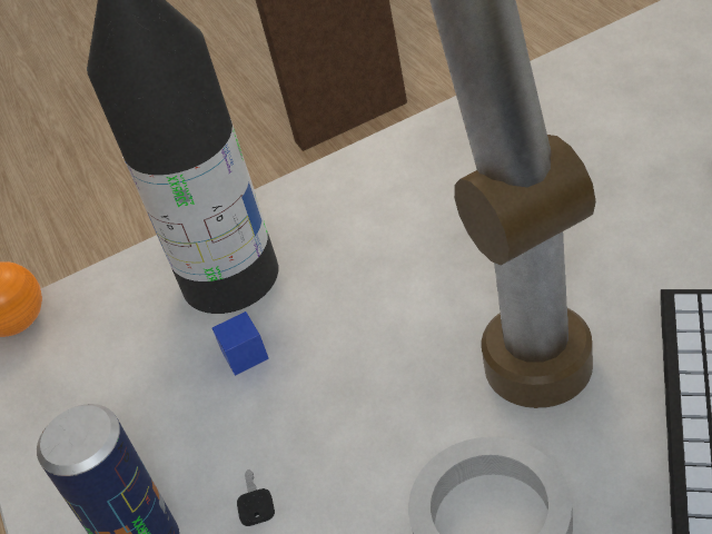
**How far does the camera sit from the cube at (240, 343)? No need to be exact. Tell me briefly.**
Close to 796 millimeters.

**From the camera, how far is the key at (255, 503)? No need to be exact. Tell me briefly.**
About 721 millimeters from the camera.

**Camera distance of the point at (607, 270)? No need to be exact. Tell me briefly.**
Roughly 822 millimeters from the viewpoint.

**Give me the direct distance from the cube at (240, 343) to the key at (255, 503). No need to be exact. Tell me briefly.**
Estimated: 132 millimeters.

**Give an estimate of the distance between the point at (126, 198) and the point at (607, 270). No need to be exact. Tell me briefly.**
Close to 1789 millimeters.

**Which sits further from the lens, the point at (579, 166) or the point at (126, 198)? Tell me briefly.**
Looks like the point at (126, 198).

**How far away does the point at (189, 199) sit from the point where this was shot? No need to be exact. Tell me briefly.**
Looks like 777 millimeters.

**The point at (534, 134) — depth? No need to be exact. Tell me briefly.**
Depth: 607 millimeters.

